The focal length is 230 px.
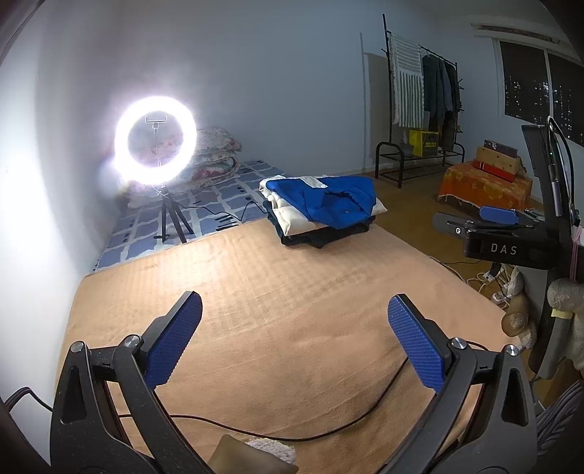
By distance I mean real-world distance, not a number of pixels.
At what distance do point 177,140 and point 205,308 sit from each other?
1.561 feet

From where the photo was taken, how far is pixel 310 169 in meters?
2.10

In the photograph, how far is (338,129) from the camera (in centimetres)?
207.1

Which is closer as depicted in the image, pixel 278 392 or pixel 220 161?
pixel 278 392

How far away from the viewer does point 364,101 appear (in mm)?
2054

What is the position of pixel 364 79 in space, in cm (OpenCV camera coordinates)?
(78.6, -165.8, 192.8)

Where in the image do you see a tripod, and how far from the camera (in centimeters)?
(155, 140), 51.8 centimeters

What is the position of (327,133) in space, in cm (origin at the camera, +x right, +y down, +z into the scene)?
(34.9, -97.0, 202.7)

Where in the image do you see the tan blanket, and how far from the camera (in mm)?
(277,299), 447 mm

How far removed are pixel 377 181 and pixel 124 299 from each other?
2.25 meters

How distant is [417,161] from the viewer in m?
2.49

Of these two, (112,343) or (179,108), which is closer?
(112,343)

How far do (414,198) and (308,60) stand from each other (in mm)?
1565

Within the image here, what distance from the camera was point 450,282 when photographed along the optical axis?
44.4 centimetres

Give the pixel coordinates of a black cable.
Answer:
(329,432)

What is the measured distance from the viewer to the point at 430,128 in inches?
83.94

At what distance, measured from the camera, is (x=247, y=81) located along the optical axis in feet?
4.75

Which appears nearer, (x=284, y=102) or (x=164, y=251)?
(x=164, y=251)

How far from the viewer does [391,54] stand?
1511 mm

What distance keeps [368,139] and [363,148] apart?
0.12 meters

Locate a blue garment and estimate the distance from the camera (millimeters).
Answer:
(336, 202), 609 millimeters
